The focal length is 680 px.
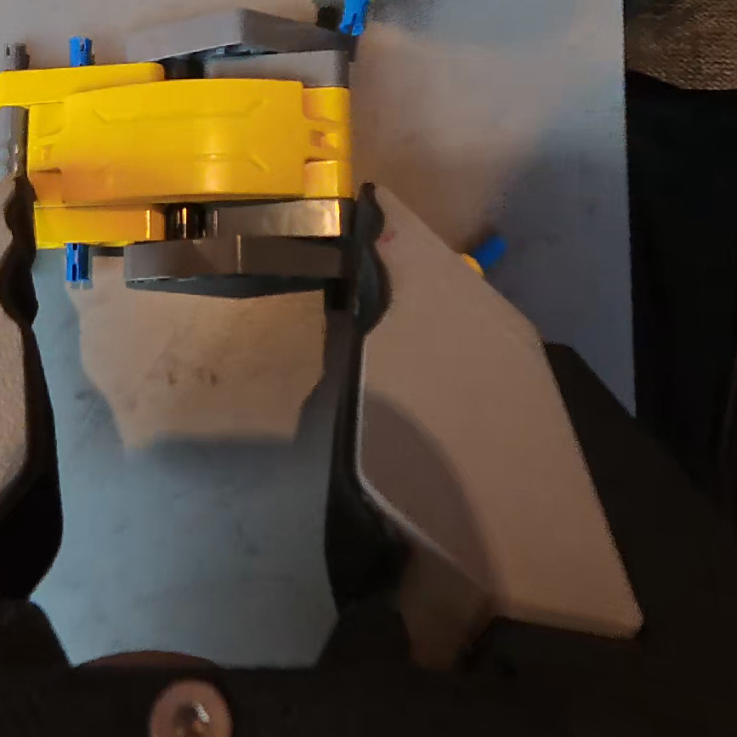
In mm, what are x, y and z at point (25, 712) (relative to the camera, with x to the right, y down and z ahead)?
(-26, 25, 51)

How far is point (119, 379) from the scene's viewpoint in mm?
146

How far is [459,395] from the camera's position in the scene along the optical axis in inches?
3.53

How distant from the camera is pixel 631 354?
170 millimetres

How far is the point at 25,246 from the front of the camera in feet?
0.34

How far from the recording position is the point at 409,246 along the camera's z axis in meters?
0.11

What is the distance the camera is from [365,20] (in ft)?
0.51

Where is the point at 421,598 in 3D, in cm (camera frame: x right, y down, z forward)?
(0.4, 2.1, 7.5)

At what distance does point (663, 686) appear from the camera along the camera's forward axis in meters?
0.07

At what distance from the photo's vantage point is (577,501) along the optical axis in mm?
81

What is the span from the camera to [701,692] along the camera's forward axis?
0.07 meters

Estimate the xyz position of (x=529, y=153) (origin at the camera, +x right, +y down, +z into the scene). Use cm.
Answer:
(3.5, -5.1, 16.5)
